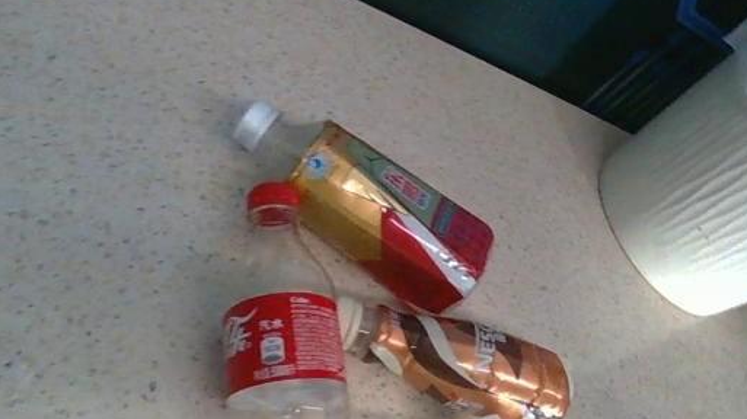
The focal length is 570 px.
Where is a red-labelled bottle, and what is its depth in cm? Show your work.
Pixel: (284, 361)
Edges: (228, 398), (345, 393)
Apparent size = √((345 − 228)² + (398 − 393)²) = 117 px
Actual size ≈ 5.7 cm
Depth = focal length × actual size ÷ apparent size = 570 × 5.7 ÷ 117 = 27.8 cm
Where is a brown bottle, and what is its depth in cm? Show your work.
Pixel: (478, 370)
Edges: (439, 401), (463, 320)
Apparent size = √((463 − 439)² + (401 − 320)²) = 84 px
Actual size ≈ 5.2 cm
Depth = focal length × actual size ÷ apparent size = 570 × 5.2 ÷ 84 = 35.3 cm
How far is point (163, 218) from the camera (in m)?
0.335
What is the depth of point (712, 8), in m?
0.614
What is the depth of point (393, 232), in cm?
35.2
